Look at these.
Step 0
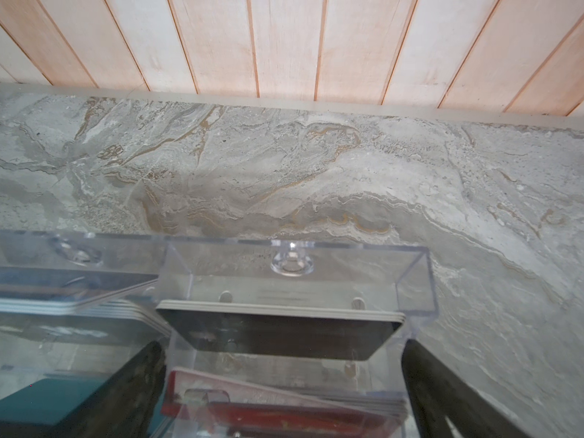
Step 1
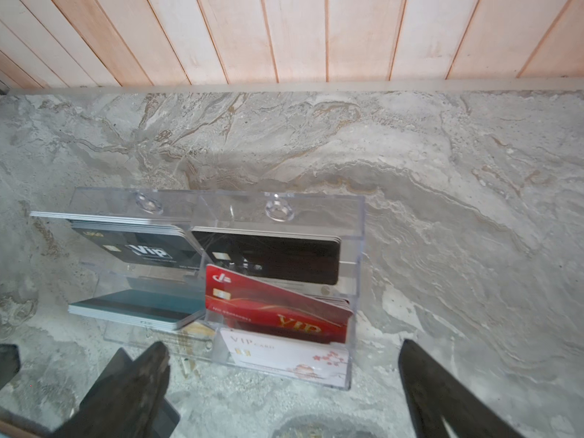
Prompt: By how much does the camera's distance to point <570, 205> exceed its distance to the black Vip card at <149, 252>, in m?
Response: 0.038 m.

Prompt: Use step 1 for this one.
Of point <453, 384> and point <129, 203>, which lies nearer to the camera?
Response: Point <453, 384>.

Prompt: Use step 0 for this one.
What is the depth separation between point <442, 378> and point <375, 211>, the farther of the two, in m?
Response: 0.132 m.

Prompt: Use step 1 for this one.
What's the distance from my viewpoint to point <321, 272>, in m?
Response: 0.151 m.

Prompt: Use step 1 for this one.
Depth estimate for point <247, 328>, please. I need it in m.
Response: 0.168 m.

